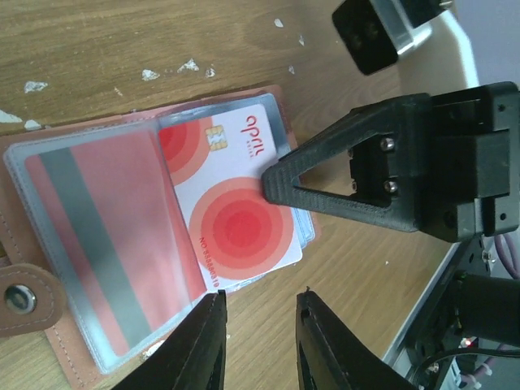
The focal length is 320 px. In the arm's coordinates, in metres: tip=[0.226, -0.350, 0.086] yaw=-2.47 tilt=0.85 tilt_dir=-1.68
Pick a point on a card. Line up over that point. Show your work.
Card: at (217, 154)
Going straight down, the gripper lands at: (171, 286)
Error right in the image ≈ 0.017 m
Error up in the image ≈ 0.062 m
Image right, in the arm's axes = (cos(yaw), sin(yaw)) = (cos(-2.47), sin(-2.47)) = (-0.783, -0.622)
Image up, in the arm's axes = (-sin(yaw), cos(yaw)) = (0.622, -0.783)
Move = error right × image right + error up × image up = 0.017 × (-0.783, -0.622) + 0.062 × (0.622, -0.783) = (0.025, -0.059) m
Goal = tip + move = (0.226, -0.350) + (0.025, -0.059) = (0.251, -0.409) m
Length of the move = √(0.025² + (-0.059)²) = 0.064 m
Already lined up (within 0.02 m)? 0.064 ≥ 0.02, so no
